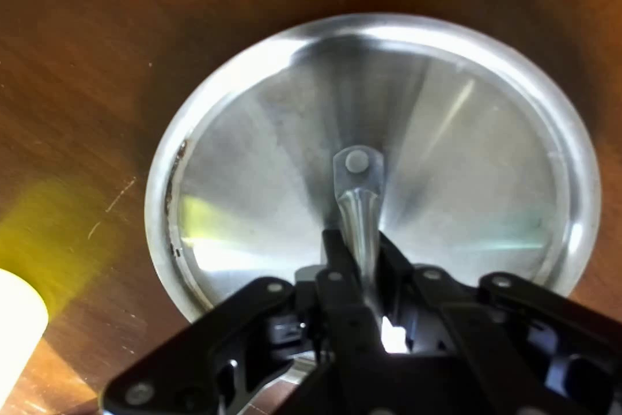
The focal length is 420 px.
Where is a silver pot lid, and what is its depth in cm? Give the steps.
Position in the image: (401, 84)
Edge pixels: (149, 176), (591, 145)
Apparent size = sqrt((591 - 149)^2 + (176 - 145)^2) = 443 px
Physical size: about 17.1 cm
Depth = focal length * physical size / apparent size = 420 * 17.1 / 443 = 16.2 cm
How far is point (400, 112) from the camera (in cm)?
16.2
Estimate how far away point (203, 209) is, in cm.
18.5
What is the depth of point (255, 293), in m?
0.116
